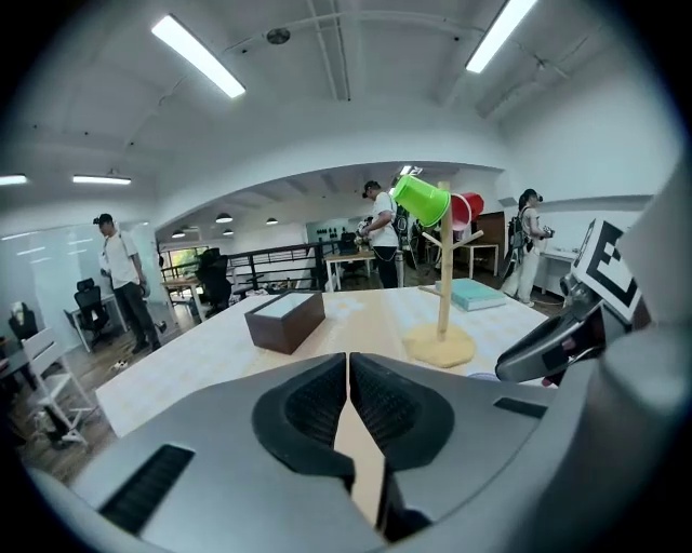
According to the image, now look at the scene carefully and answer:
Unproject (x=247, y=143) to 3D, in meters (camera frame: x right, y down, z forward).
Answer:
(-1.921, -2.590, 2.426)

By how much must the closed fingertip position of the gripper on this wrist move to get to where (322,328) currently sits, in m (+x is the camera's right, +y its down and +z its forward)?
(-0.072, 0.106, 0.353)

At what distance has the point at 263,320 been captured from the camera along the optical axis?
13.96 inches

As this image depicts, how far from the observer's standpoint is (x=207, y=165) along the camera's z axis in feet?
8.391

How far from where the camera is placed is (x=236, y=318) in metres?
0.574

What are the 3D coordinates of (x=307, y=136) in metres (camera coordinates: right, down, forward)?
(-0.665, -2.473, 2.392)

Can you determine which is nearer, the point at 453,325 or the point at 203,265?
the point at 453,325

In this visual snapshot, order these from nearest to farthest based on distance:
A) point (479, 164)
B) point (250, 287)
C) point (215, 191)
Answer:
point (250, 287)
point (479, 164)
point (215, 191)

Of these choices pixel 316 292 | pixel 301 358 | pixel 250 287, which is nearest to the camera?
pixel 301 358

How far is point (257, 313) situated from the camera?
0.402 m

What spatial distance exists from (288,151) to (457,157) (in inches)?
121.58

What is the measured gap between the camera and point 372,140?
2350 millimetres

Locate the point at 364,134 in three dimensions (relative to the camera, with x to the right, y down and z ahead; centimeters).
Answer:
(34.8, -242.9, 232.3)

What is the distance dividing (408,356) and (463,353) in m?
0.114

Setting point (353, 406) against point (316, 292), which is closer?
point (353, 406)

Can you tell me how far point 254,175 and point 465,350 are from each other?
3719mm

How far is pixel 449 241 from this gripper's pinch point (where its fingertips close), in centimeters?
27.4

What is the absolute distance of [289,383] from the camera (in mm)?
65

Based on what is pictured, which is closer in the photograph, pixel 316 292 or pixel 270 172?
pixel 316 292

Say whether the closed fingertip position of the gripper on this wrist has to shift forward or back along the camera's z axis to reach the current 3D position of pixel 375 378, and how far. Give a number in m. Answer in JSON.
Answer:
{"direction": "back", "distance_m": 0.032}

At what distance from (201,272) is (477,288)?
2.456 meters

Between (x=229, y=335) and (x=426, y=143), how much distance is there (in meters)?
3.580

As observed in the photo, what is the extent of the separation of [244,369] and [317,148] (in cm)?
326.7

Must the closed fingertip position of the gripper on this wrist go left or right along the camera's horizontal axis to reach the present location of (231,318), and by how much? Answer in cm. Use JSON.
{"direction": "left", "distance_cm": 46.2}

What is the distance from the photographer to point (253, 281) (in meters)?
2.159

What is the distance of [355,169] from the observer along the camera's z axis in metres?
2.669

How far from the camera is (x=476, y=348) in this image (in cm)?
28.3
